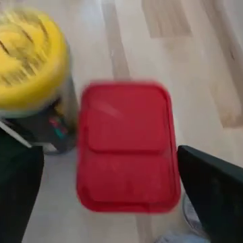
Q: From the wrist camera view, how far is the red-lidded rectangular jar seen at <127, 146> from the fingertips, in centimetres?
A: 1.2
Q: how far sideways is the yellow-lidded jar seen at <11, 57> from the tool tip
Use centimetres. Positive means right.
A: -4.2
